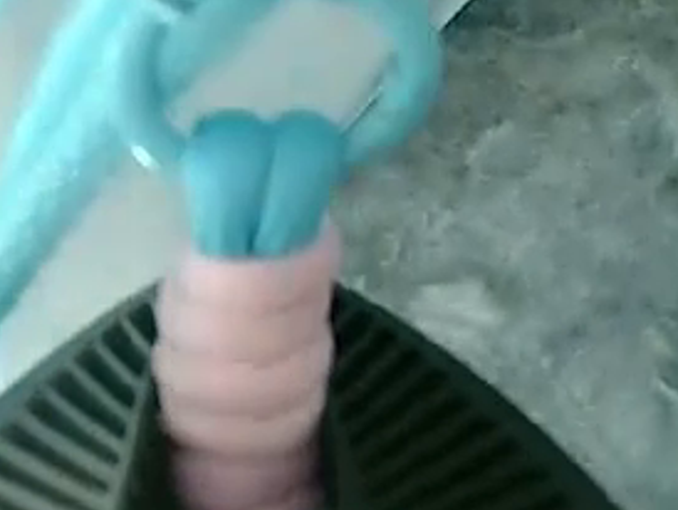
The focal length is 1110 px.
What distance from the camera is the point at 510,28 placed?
26.9 cm

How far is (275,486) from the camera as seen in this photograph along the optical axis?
0.11 m

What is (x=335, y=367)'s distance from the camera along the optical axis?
114 millimetres

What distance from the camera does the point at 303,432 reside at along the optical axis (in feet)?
0.35

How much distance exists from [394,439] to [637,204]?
179 mm

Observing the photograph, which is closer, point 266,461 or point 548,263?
point 266,461

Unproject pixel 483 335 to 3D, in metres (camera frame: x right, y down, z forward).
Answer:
(0.036, 0.020, 0.282)

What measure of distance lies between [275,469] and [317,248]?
0.85 inches

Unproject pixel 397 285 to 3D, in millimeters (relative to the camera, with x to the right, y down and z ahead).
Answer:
(15, 8, 286)

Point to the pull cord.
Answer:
(283, 134)

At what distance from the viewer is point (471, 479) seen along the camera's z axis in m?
0.10

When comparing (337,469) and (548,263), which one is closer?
(337,469)

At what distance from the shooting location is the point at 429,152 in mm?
279

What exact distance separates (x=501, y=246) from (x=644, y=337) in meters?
0.04

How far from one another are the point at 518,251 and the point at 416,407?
0.571 feet

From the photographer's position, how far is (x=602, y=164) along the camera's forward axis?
10.51 inches

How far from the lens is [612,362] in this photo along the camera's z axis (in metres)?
0.27
